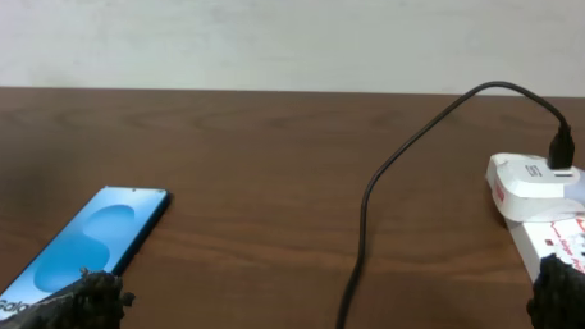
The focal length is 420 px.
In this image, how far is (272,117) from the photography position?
1.818ft

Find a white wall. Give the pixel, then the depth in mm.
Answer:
[319, 4], 559 mm

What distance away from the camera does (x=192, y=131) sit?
21.07 inches

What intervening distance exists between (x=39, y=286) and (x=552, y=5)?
2.071 feet

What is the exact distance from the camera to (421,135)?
48.3cm

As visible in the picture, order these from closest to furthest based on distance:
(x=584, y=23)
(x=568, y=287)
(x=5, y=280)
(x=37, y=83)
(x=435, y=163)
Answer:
(x=568, y=287), (x=5, y=280), (x=435, y=163), (x=584, y=23), (x=37, y=83)

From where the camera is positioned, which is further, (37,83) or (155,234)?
(37,83)

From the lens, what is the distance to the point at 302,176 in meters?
0.435

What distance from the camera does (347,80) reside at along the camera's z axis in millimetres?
611

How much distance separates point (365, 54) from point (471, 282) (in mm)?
375

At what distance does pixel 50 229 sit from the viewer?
387 millimetres

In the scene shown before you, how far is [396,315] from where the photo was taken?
28.4cm

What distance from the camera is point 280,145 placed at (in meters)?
0.493

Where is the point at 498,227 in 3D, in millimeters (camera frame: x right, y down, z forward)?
(178, 54, 348)

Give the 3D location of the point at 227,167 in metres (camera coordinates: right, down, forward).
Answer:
(-0.071, 0.003, 0.459)

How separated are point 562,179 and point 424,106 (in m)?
0.265

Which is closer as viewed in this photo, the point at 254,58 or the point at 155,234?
the point at 155,234

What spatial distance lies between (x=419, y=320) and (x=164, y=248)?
0.212m
